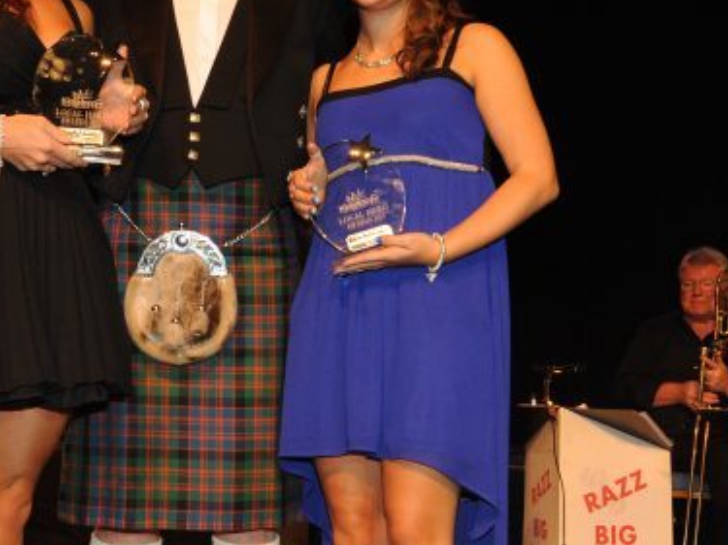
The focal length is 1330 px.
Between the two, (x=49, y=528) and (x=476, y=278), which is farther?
(x=49, y=528)

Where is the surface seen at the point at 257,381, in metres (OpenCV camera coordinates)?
(-0.18, 0.18, 2.26)

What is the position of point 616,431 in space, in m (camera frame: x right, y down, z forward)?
(0.85, 0.55, 4.78)

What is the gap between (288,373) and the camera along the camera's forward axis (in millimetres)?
2228

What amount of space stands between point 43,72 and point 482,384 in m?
0.85

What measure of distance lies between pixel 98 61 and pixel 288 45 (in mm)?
537

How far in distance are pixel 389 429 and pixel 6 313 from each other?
2.04 feet

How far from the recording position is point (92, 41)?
6.18 feet

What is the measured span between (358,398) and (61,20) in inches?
30.0

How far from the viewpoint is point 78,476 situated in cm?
228

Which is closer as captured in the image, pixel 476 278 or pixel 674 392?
pixel 476 278

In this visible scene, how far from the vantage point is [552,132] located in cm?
757

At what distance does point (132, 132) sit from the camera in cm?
196

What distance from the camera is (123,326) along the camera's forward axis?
205cm

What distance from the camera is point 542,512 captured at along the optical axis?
4.96 m

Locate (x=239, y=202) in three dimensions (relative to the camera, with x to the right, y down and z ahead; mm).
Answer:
(-213, -120, 2271)

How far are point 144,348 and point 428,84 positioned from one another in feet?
2.10

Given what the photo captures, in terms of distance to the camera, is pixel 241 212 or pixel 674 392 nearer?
pixel 241 212

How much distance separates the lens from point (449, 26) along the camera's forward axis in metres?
2.26

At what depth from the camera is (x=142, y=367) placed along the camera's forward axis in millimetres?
2235

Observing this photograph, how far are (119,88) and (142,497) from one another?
2.41 ft
